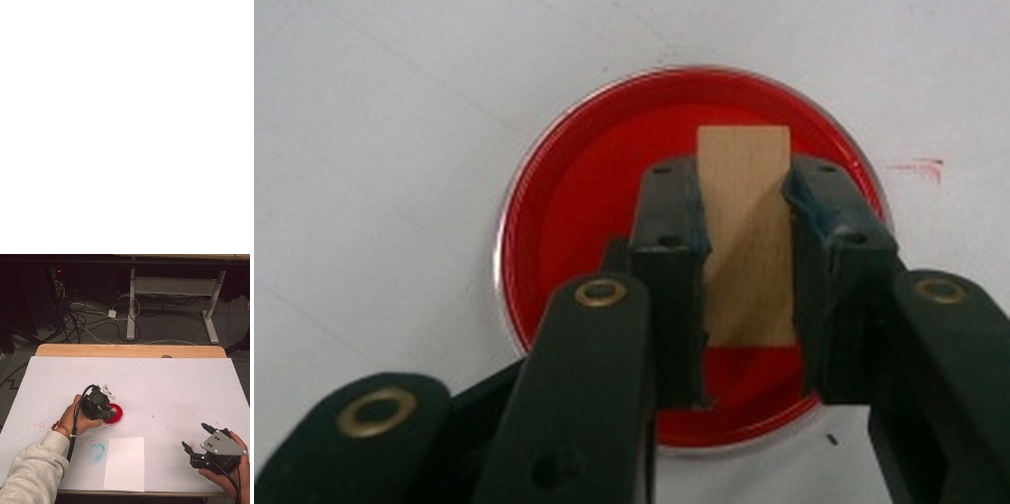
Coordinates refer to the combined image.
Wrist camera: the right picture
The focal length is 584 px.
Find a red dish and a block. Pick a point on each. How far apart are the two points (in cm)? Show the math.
Red dish: pixel (584, 207), depth ~ 11.8 cm
Block: pixel (745, 224), depth ~ 9.7 cm
Difference across the image ~ 3.1 cm
Depth difference = 11.8 - 9.7 = 2.1 cm
Total distance = sqrt(difference across the image**2 + depth difference**2) = sqrt(3.1**2 + 2.1**2) = 3.7 cm
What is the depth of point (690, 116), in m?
0.121
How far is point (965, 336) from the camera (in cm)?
6.8
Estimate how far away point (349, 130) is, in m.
0.134
